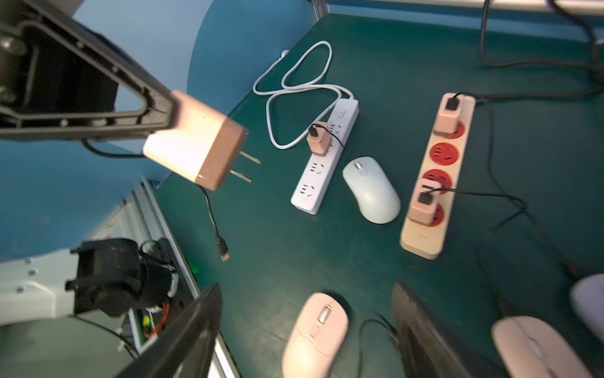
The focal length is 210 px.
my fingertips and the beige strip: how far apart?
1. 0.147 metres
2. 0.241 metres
2.
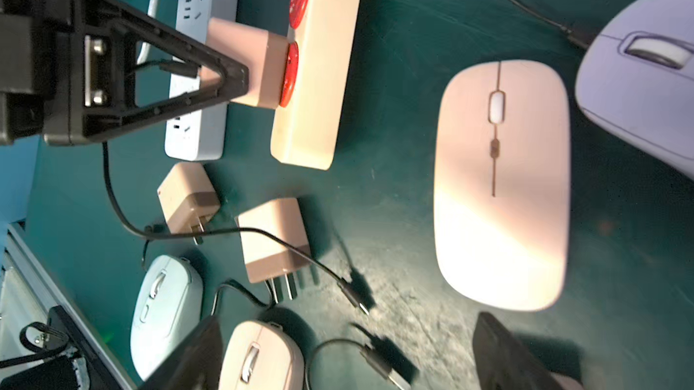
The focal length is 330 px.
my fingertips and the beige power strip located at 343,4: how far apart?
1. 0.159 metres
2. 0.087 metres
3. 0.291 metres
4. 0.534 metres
1.
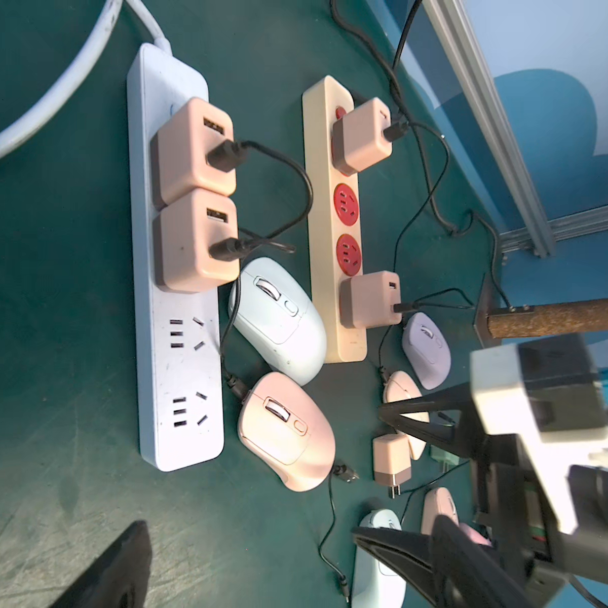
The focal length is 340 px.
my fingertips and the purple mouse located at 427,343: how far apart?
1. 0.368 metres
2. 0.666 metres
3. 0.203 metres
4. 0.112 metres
1.
